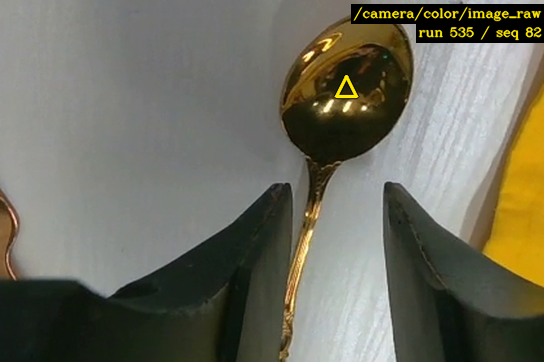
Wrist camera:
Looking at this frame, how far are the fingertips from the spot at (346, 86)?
~3.5 cm

